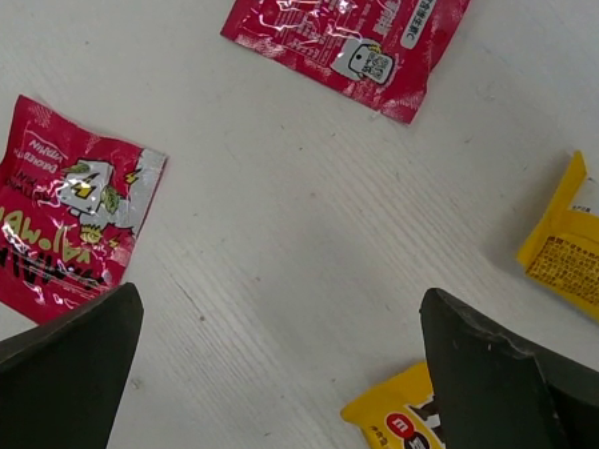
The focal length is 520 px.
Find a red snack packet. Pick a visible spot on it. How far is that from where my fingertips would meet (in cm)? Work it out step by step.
Where the fingertips would meet: pixel (279, 300), depth ≈ 14.9 cm
Red snack packet: pixel (48, 231), depth ≈ 25.9 cm
Forward = object depth - fingertip depth = 25.9 - 14.9 = 11.0 cm
Right of the fingertips ≈ -12.0 cm
Down from the fingertips ≈ -2.2 cm
Total distance = √(forward² + right² + down²) = √(11.0² + (-12.0)² + (-2.2)²) = 16.4 cm
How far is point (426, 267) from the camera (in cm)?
25.6
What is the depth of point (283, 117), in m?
0.260
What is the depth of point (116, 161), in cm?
26.2
